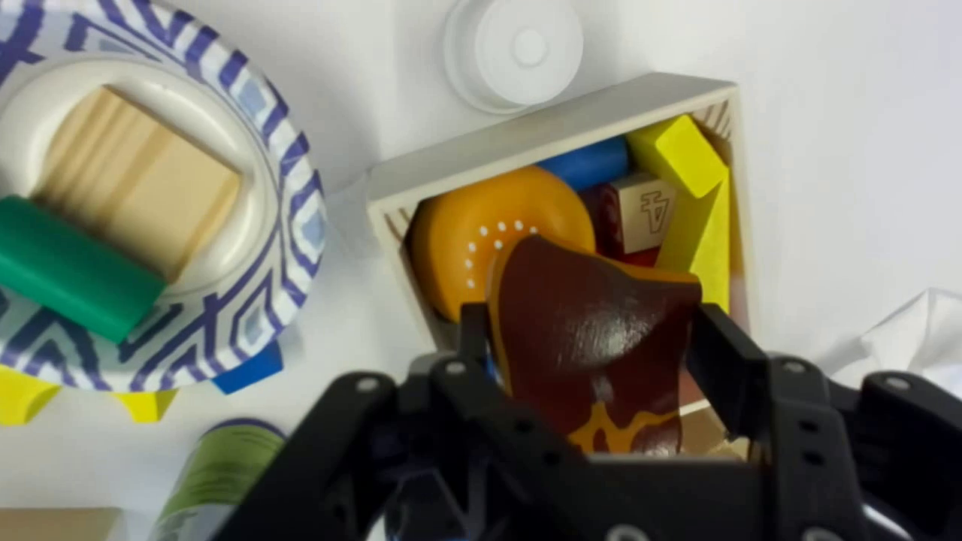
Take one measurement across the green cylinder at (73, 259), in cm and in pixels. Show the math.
Physical span: about 3.1 cm
Edges: (49, 308), (88, 232)
Span in the image = sqrt((88 - 49)^2 + (308 - 232)^2) = 85 px
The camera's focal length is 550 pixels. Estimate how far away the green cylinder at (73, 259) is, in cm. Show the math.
Depth = focal length * physical span / span in the image = 550 * 3.1 / 85 = 20.1 cm
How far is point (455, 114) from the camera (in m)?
0.24
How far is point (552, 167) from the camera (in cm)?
21.1
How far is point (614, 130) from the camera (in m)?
0.18
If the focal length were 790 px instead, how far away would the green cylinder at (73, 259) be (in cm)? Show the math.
Depth = focal length * physical span / span in the image = 790 * 3.1 / 85 = 28.8 cm
